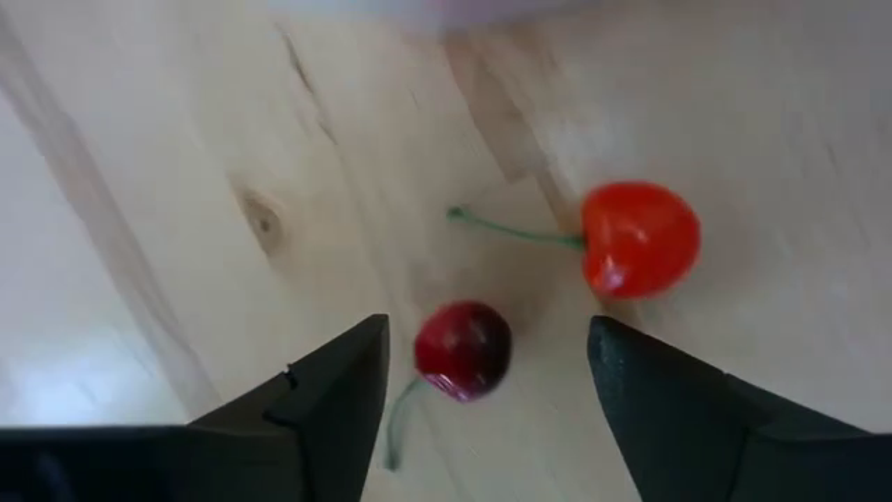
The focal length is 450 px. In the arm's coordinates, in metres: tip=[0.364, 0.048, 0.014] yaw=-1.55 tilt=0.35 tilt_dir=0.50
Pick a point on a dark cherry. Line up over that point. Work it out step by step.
Dark cherry: at (463, 350)
Spot straight below the gripper: (491, 333)
Offset right in the image ≈ -0.005 m
Offset up in the image ≈ -0.002 m
Image right, in the arm's axes = (cos(yaw), sin(yaw)) = (cos(-1.55), sin(-1.55)) = (0.021, -1.000)
Image up, in the arm's axes = (-sin(yaw), cos(yaw)) = (1.000, 0.021)
Move = offset right · image right + offset up · image up = -0.005 · (0.021, -1.000) + (-0.002) · (1.000, 0.021) = (-0.002, 0.005) m
New position = tip + move = (0.364, 0.048) + (-0.002, 0.005) = (0.362, 0.053) m
Distance to move = √((-0.002)² + 0.005²) = 0.005 m
Lined up before moving (within 0.02 m)? 0.005 < 0.02, so yes
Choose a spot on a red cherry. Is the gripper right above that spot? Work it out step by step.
Red cherry: at (640, 237)
Spot straight below the gripper: (491, 333)
Offset right in the image ≈ 0.031 m
Offset up in the image ≈ 0.023 m
Image right, in the arm's axes = (cos(yaw), sin(yaw)) = (cos(-1.55), sin(-1.55)) = (0.021, -1.000)
Image up, in the arm's axes = (-sin(yaw), cos(yaw)) = (1.000, 0.021)
Move = offset right · image right + offset up · image up = 0.031 · (0.021, -1.000) + 0.023 · (1.000, 0.021) = (0.024, -0.031) m
New position = tip + move = (0.364, 0.048) + (0.024, -0.031) = (0.388, 0.017) m
Distance to move = √(0.024² + (-0.031)²) = 0.039 m
Lined up (within 0.02 m)? 0.039 ≥ 0.02, so no
